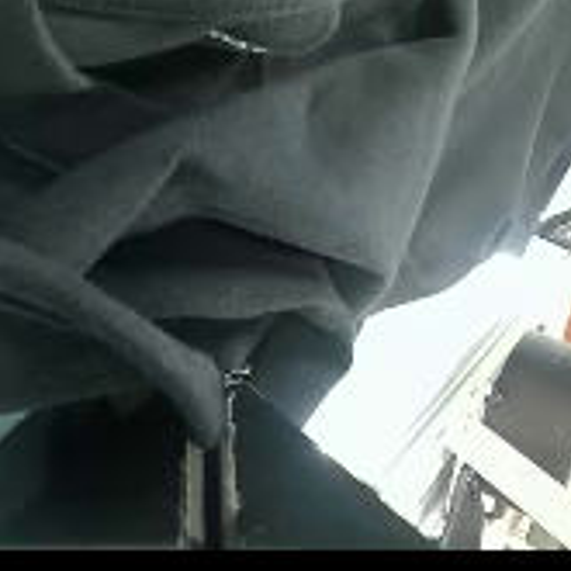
(1) Range to pixel (545, 396)?
Solution: 624 millimeters.
(2) For this image, determine the depth of pixel (520, 344).
Solution: 656 millimeters.
(3) How far is pixel (569, 472) beyond pixel (340, 427) as seen from the camera?
Solution: 170 millimeters.
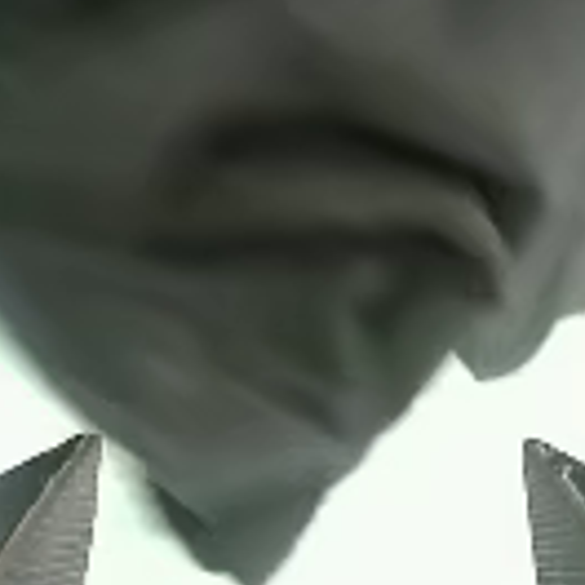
(4) Range to pixel (148, 347)?
Solution: 287 millimeters.
(5) For this image, determine the depth of pixel (86, 99).
Solution: 249 millimeters.
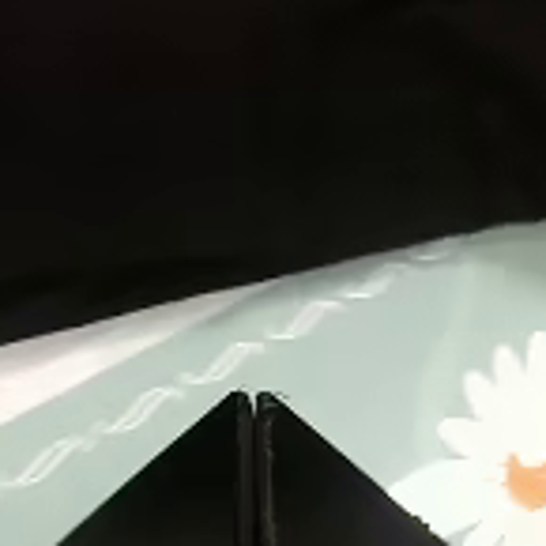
(6) Range to pixel (99, 20)?
Solution: 291 millimeters.
(7) For this image, determine the depth of pixel (141, 1).
Solution: 297 millimeters.
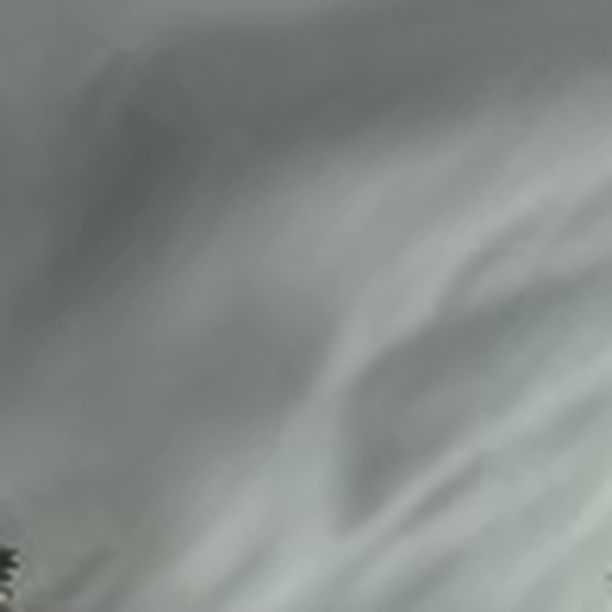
(8) Range to pixel (140, 377)?
Solution: 193 millimeters.
(9) For this image, determine the depth of pixel (602, 309).
Solution: 238 millimeters.
